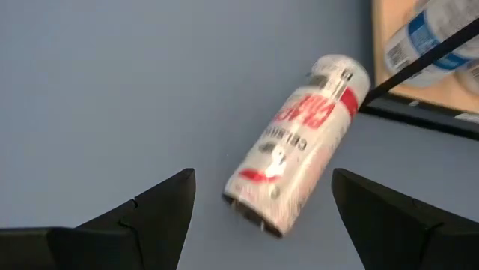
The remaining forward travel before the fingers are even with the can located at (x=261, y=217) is 0.04 m.
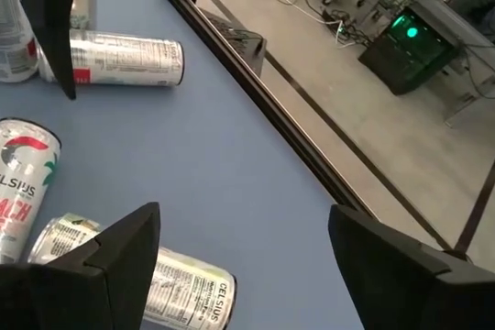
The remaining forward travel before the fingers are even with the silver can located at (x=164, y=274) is 0.09 m.
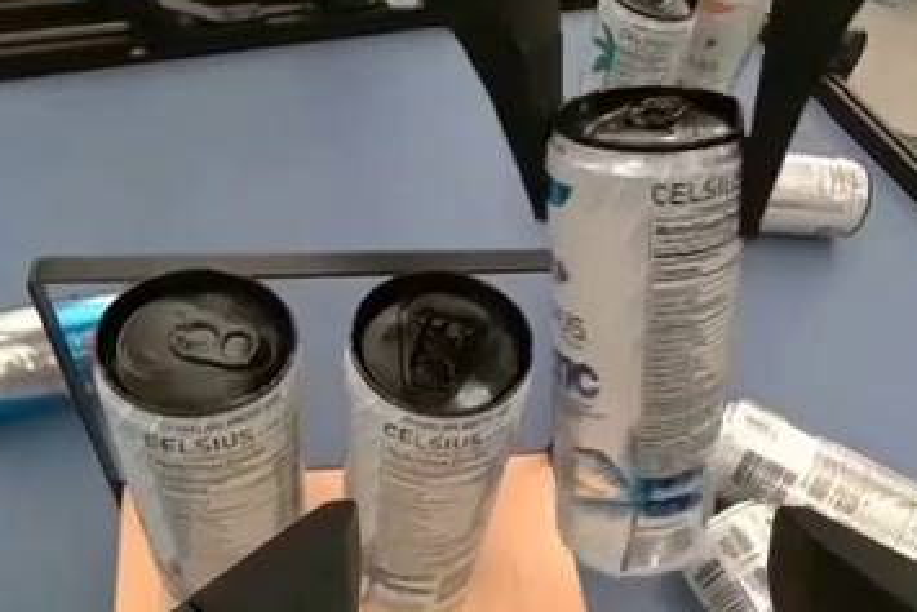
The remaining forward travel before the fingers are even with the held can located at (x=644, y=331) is 0.13 m.
